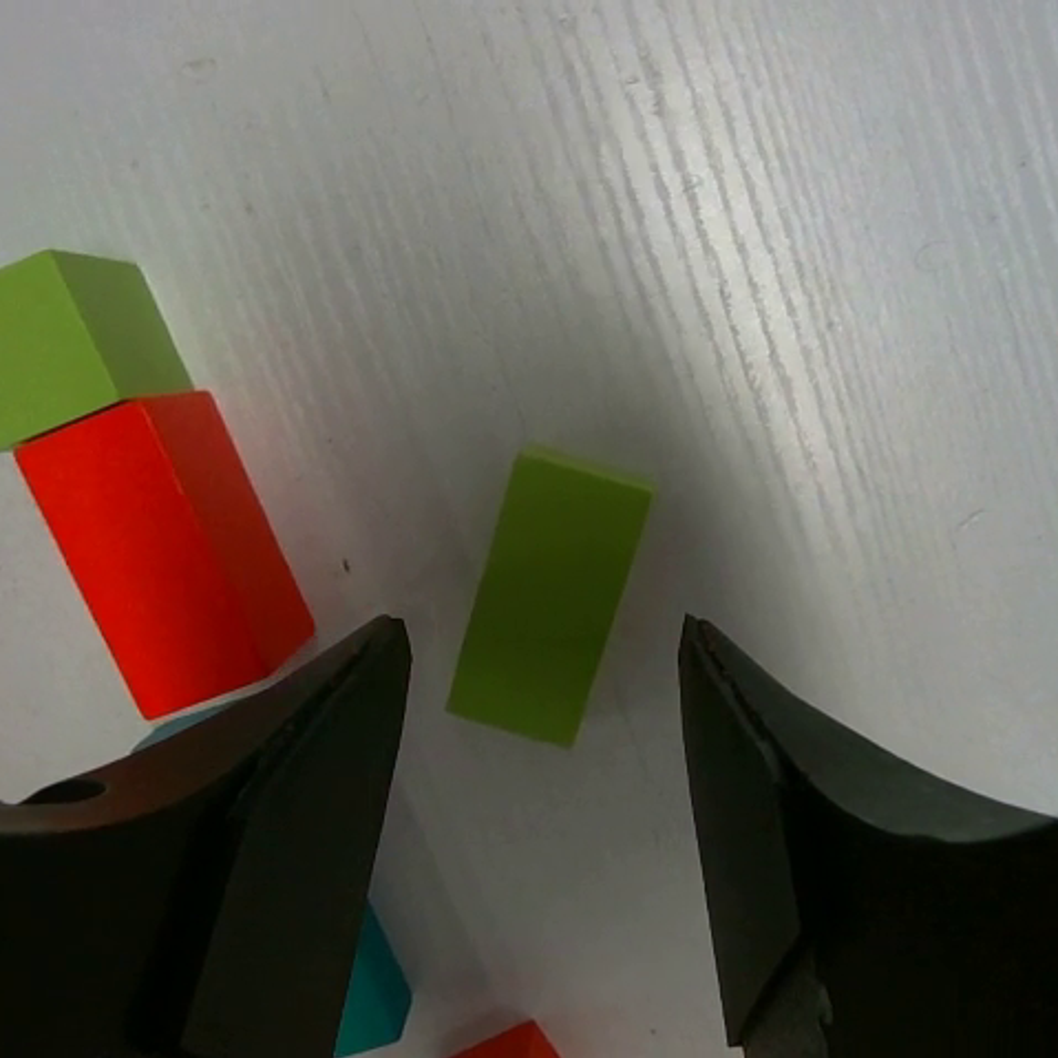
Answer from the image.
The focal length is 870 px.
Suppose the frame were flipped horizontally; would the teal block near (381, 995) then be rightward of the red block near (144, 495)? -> no
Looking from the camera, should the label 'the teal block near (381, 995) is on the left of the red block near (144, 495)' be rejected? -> yes
